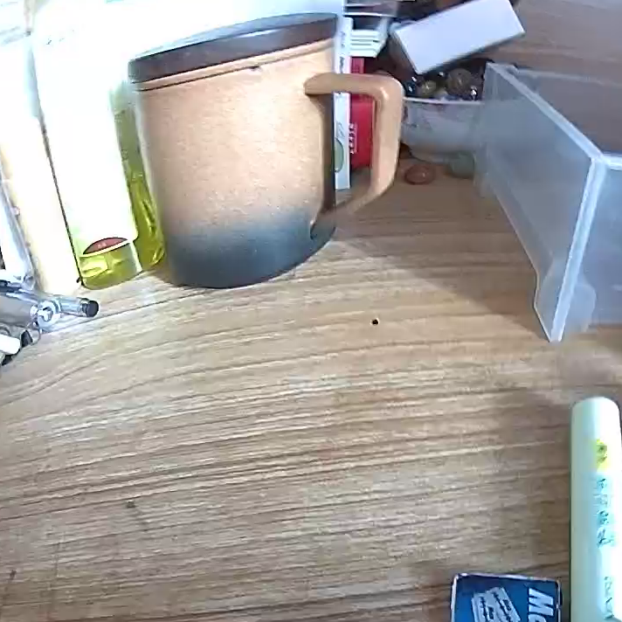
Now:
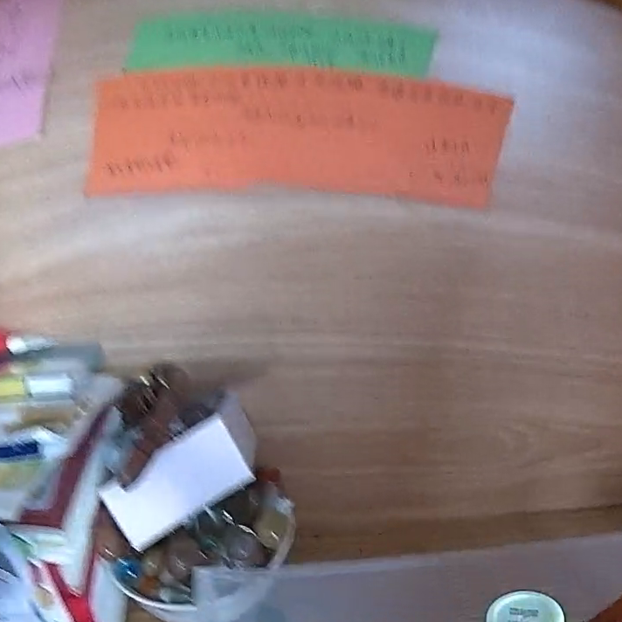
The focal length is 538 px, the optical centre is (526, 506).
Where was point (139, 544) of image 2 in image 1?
[422, 70]
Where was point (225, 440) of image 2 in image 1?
[505, 5]
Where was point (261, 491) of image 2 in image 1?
hidden
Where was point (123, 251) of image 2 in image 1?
out of view
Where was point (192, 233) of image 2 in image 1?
out of view
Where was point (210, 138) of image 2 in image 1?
out of view
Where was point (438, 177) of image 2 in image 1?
out of view
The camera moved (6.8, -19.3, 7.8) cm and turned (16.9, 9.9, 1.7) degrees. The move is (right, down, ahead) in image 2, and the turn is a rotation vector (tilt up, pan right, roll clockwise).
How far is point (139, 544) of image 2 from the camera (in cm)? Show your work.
Match in image 1: (422, 70)
Lens distortion: too large to triangulate
Depth ≈ 20.4 cm
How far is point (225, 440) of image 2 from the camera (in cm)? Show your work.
Match in image 1: (505, 5)
Lens distortion: too large to triangulate
Depth ≈ 20.8 cm
